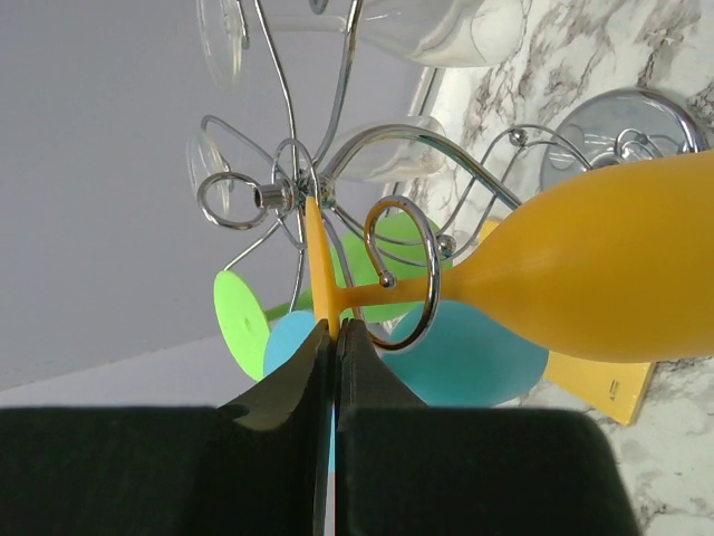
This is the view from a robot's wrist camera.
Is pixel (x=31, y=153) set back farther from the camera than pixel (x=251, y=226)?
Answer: yes
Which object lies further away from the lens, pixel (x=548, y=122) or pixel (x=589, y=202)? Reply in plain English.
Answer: Given pixel (x=548, y=122) and pixel (x=589, y=202), the farther one from the lens is pixel (x=548, y=122).
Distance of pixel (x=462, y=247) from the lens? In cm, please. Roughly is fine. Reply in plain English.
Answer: The depth at pixel (x=462, y=247) is 58 cm.
